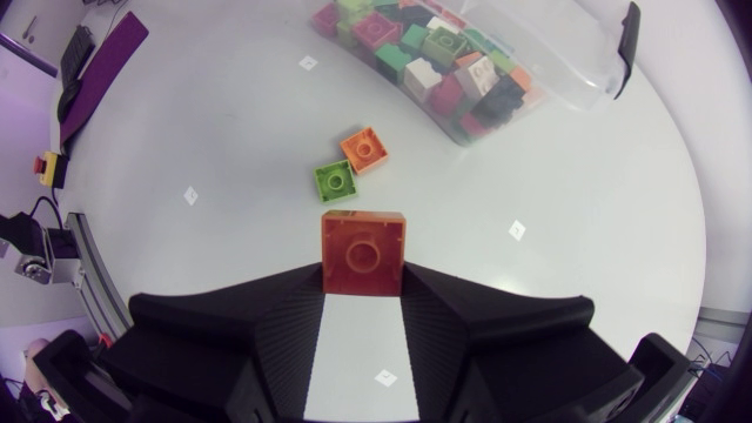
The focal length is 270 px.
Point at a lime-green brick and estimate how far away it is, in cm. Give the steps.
Position in the image: (335, 180)
Edges: (317, 186), (353, 176)
Size in the image = sqrt((353 - 317)^2 + (186 - 176)^2) = 37 px
Real size: about 3.3 cm
Depth = focal length * real size / size in the image = 270 * 3.3 / 37 = 24.1 cm
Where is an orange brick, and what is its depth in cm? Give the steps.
Position in the image: (366, 149)
Edges: (347, 159), (379, 140)
Size in the image = sqrt((379 - 347)^2 + (159 - 140)^2) = 37 px
Real size: about 3.3 cm
Depth = focal length * real size / size in the image = 270 * 3.3 / 37 = 24.1 cm
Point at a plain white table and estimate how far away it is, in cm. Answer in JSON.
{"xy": [212, 118], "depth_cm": 26.6}
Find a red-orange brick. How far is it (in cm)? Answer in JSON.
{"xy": [363, 249], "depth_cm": 10.2}
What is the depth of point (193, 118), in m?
0.268
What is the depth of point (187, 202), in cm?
25.4
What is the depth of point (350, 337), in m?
0.228
